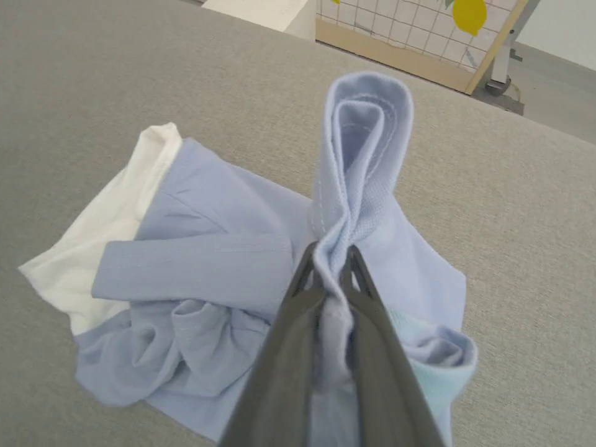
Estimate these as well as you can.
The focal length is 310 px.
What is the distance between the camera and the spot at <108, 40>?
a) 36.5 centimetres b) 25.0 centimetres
a
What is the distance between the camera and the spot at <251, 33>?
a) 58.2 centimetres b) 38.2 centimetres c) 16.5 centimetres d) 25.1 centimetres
b
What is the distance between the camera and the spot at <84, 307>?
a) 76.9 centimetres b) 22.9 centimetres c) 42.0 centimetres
b
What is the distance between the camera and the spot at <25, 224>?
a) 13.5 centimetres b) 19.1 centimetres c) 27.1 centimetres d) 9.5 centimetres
c
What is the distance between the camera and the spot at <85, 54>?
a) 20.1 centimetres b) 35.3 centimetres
b
